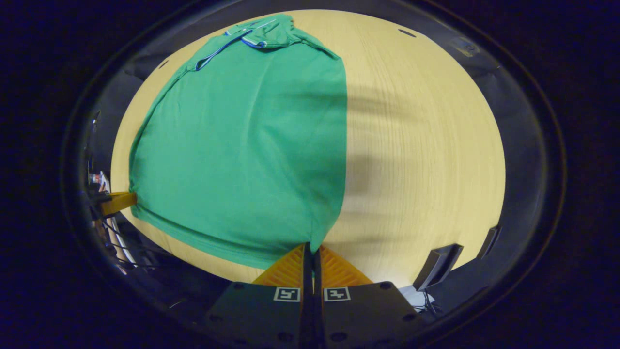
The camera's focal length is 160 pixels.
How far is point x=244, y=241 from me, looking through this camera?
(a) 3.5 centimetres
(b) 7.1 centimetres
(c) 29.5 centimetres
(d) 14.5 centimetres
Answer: d
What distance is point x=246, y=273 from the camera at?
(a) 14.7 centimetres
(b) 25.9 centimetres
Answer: a
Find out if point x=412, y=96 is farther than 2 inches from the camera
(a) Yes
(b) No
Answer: a
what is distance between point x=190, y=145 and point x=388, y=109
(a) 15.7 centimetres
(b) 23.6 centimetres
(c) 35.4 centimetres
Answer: b
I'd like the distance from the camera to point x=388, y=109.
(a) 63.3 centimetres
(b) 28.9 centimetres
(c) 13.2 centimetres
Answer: c
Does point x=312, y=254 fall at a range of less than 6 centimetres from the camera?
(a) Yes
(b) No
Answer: b
